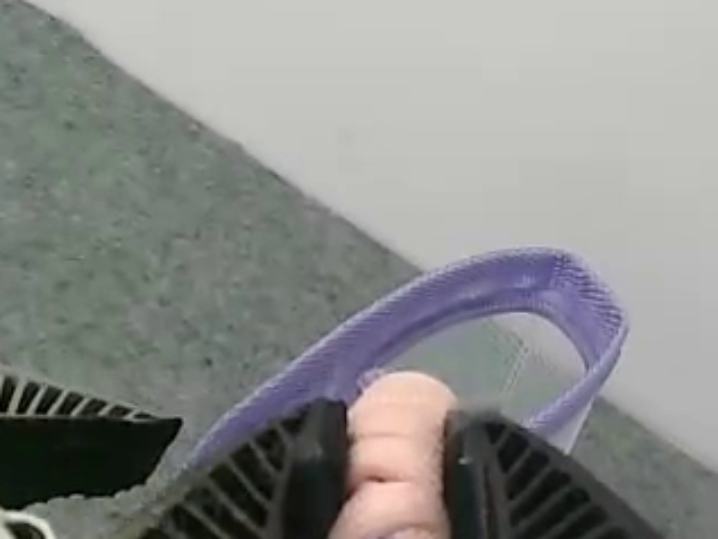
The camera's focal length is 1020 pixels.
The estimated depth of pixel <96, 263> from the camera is 45.8 cm.
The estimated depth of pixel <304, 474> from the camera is 11.3 cm.
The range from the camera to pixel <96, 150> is 49.9 cm.
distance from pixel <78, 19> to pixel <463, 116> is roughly 21.4 cm
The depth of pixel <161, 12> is 51.4 cm.
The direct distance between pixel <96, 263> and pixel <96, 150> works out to 6.9 cm.
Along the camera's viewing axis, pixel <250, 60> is 50.5 cm out.
